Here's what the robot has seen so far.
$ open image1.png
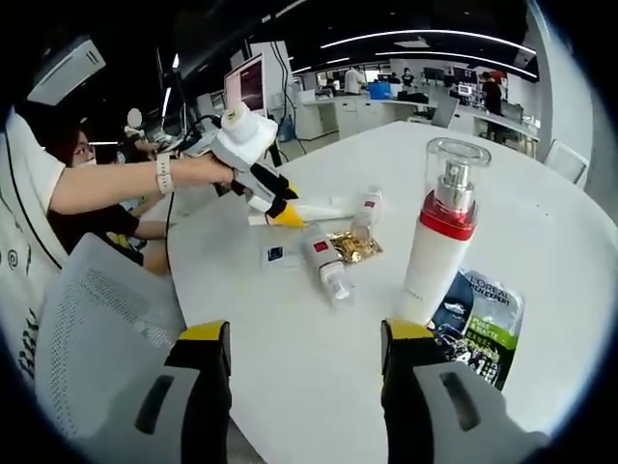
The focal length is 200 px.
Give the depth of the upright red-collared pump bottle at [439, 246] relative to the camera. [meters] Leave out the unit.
0.105

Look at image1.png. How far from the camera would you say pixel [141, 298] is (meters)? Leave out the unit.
0.214

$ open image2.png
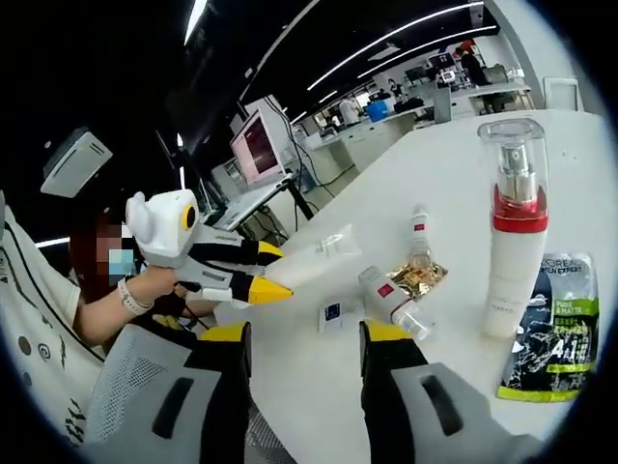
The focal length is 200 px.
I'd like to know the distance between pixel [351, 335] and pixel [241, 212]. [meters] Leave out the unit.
0.470

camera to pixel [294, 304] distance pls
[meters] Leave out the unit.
0.312

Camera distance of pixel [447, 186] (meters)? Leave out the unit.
0.332

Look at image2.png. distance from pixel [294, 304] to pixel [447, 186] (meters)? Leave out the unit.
0.368

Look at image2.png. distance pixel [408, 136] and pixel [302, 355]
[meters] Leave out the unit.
1.027

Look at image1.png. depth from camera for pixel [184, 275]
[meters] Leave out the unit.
0.291

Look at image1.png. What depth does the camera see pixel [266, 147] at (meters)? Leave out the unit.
0.238

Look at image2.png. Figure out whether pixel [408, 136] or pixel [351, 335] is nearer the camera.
pixel [351, 335]

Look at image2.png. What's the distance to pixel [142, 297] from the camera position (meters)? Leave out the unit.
0.193

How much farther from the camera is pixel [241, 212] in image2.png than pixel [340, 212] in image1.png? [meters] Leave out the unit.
0.242

